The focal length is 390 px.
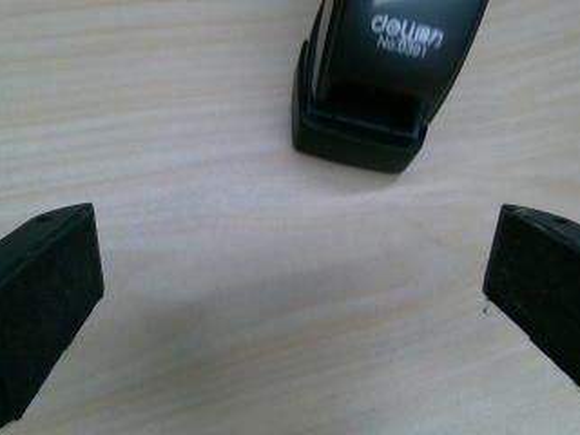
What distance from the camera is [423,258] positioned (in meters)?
0.14

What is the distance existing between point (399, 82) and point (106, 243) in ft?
0.35

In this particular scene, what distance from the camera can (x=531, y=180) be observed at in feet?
0.53

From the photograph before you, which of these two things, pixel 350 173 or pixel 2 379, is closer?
pixel 2 379

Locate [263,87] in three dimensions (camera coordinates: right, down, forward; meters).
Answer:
(-0.011, -0.052, 0.157)

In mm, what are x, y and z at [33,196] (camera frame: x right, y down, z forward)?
(-88, -7, 130)

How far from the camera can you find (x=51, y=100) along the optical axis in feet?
0.47

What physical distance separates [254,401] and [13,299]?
0.08 meters

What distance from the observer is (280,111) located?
0.15 meters

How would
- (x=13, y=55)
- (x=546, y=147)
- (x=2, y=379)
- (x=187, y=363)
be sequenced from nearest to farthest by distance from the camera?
1. (x=2, y=379)
2. (x=187, y=363)
3. (x=13, y=55)
4. (x=546, y=147)

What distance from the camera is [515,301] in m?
0.09

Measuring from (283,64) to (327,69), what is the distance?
0.146 ft

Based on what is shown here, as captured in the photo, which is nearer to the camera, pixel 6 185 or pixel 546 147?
pixel 6 185

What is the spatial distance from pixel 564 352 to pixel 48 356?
9.6 centimetres

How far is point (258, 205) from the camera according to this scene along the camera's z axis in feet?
0.46

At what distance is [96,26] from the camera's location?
6.11 inches

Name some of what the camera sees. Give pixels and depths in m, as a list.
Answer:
- stapler (376, 77): 0.122 m

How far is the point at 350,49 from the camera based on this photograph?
117 mm
